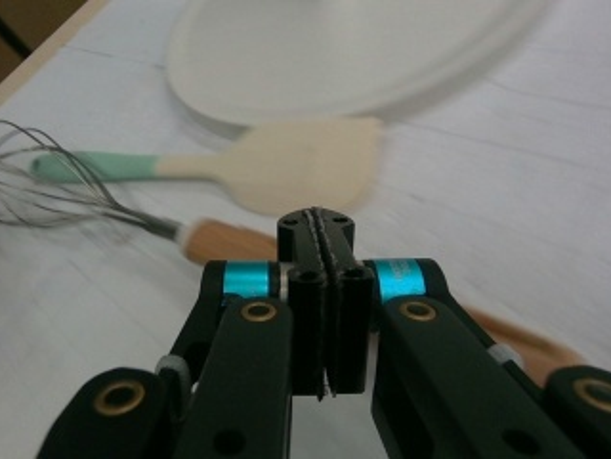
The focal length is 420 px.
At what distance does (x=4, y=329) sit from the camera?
0.181 metres

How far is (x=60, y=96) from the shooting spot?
0.944ft

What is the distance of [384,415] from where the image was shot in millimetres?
75

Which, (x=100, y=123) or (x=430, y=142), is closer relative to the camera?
(x=430, y=142)

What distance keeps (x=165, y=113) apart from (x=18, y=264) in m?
0.113

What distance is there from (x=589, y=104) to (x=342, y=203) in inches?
3.57

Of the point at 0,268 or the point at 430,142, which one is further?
the point at 0,268

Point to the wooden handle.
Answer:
(230, 238)

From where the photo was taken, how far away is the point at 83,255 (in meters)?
0.191

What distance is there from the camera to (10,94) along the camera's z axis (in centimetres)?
32.2

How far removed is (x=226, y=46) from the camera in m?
0.227

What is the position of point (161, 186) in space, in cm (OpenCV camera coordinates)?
(-7.1, -2.1, 19.9)

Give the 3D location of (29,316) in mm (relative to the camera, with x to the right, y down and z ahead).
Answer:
(-128, 40, 181)

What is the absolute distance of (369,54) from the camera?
0.185m

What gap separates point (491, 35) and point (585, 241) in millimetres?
90

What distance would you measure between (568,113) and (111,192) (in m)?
0.202

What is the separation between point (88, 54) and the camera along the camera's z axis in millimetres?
309

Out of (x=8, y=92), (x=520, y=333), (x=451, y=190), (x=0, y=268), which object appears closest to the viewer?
(x=520, y=333)
